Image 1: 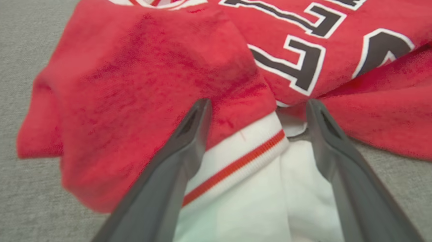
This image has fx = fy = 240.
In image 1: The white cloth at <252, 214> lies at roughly 96 mm from the camera.
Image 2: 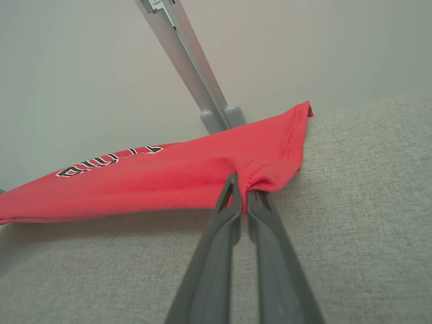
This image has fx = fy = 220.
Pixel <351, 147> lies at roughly 180 mm from the camera.
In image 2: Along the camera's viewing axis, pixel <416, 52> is 398 mm out.
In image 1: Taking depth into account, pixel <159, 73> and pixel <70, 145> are 38 mm apart.
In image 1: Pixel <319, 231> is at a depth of 100 mm.
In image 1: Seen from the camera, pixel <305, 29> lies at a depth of 115 mm.
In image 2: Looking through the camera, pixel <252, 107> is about 550 mm away.
